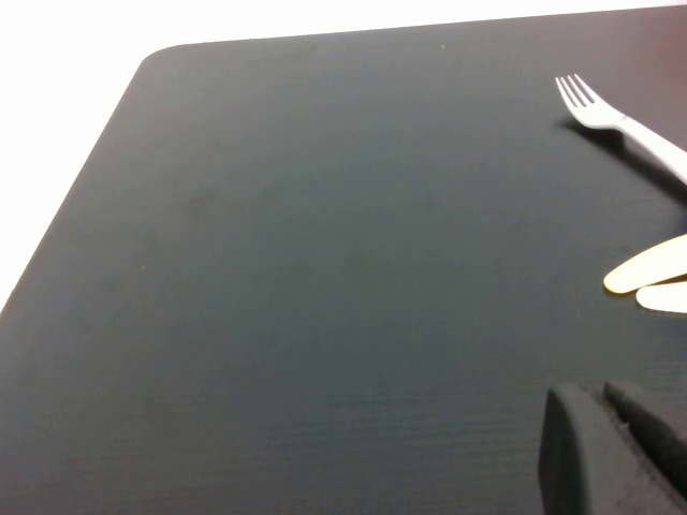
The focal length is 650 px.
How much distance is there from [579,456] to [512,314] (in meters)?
0.201

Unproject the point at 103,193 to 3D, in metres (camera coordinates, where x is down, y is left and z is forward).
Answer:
(-0.044, 0.144, 0.397)

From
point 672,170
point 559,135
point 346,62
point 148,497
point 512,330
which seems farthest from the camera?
point 346,62

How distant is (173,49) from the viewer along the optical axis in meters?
0.560

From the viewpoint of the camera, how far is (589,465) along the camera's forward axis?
8.4 cm

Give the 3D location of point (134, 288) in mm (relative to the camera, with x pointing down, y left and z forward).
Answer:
(11, 102, 326)

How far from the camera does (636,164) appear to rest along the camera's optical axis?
1.183 ft

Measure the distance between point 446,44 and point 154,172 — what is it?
0.251 metres

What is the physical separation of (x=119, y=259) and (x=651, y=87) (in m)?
0.349

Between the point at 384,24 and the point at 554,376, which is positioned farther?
the point at 384,24

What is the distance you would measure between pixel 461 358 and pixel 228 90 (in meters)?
0.309

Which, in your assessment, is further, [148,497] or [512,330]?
[512,330]

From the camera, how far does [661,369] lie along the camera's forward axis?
25.4 centimetres

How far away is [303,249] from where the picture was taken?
0.333m

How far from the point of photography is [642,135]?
0.365 meters

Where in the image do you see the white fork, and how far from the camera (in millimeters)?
[623,123], 375 millimeters

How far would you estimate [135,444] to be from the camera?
10.04 inches

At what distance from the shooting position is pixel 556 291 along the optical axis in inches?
11.48
